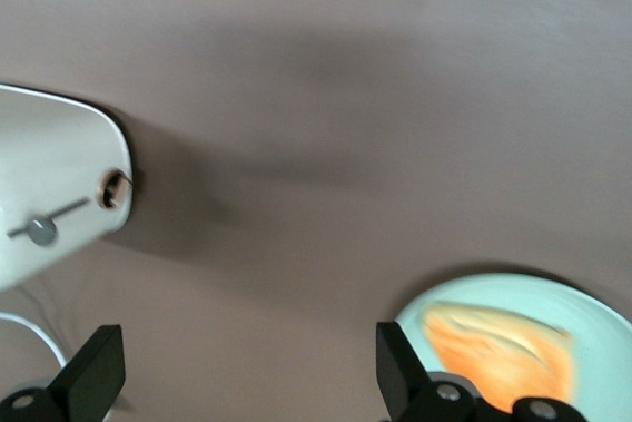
wrist-cam TCP alignment to the round dial near (117, 189): Left by 14.5 centimetres, up by 0.5 centimetres.
wrist-cam TCP alignment to the cream-white toaster near (21, 166): Left by 18.5 centimetres, up by 3.6 centimetres.
the pale green plate near (588, 311) from gripper fingertips: 30.0 centimetres.
